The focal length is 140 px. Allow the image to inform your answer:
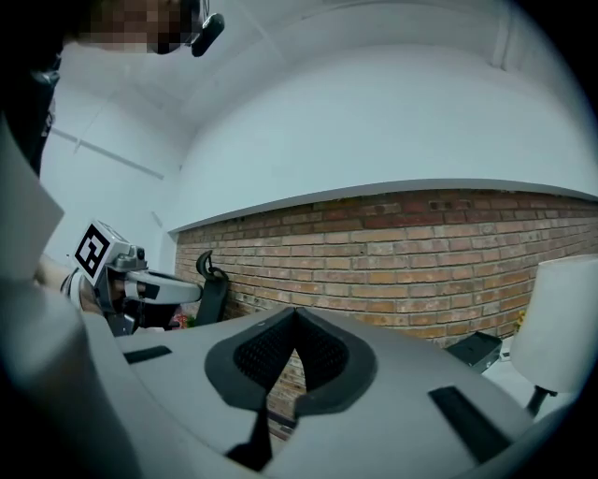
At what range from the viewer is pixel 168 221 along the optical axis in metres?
1.428

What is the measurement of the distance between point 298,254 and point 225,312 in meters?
0.698

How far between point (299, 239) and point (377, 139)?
0.595 meters

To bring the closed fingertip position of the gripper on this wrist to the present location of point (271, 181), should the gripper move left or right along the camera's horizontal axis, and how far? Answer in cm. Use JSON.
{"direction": "left", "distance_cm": 12.5}

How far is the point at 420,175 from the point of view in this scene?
0.396 m

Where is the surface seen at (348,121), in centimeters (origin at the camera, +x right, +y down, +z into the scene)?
(25.2, -58.0, 56.1)

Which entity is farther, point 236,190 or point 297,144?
point 236,190

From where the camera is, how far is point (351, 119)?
21.80 inches

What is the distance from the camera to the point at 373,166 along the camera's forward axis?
1.579 ft

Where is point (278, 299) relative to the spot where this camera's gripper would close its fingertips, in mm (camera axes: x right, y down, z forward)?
(-90, 273, 614)

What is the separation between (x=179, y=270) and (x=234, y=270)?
3.385 ft

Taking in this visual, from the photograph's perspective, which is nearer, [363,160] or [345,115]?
[363,160]

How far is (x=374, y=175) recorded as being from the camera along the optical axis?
476 mm

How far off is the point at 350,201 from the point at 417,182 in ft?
0.984

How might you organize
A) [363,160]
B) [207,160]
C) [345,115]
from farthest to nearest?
[207,160], [345,115], [363,160]

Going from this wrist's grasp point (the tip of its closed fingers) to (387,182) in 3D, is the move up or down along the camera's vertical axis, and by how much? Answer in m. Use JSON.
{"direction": "up", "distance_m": 0.262}

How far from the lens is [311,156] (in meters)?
0.614

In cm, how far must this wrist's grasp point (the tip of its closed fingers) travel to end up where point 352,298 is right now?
56.0

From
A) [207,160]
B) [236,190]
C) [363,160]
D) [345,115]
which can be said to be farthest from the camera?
[207,160]

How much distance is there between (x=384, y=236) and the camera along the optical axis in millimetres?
554

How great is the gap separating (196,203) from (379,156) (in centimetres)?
134.8

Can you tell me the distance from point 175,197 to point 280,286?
5.944 ft

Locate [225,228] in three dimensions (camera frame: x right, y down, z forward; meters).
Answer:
(-0.556, -0.078, 1.038)

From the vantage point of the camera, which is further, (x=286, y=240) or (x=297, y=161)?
(x=286, y=240)

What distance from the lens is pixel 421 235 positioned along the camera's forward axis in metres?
0.482

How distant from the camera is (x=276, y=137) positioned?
0.756 meters

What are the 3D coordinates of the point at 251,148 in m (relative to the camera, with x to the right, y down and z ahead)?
(-0.307, -0.615, 0.847)
